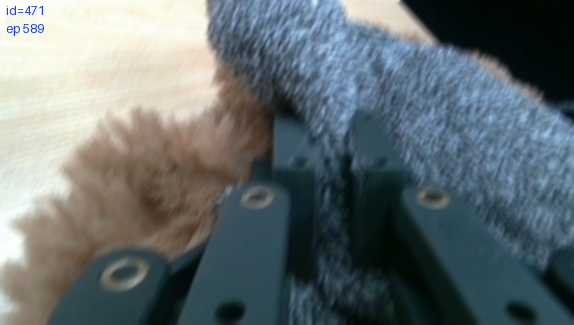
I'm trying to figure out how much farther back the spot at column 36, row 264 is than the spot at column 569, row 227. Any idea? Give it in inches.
1.6 inches.

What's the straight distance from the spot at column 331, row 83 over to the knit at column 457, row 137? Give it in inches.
1.6 inches.

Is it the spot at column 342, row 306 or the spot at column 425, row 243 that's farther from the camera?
The spot at column 342, row 306.

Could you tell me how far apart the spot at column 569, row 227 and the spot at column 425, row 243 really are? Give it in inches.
2.1 inches.

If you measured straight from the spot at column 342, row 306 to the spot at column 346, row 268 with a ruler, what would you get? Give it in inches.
0.3 inches.

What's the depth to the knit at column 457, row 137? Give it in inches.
4.3 inches.

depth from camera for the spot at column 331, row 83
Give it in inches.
4.0 inches.

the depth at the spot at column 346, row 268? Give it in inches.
3.6 inches.

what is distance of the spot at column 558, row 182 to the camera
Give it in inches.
3.8 inches.

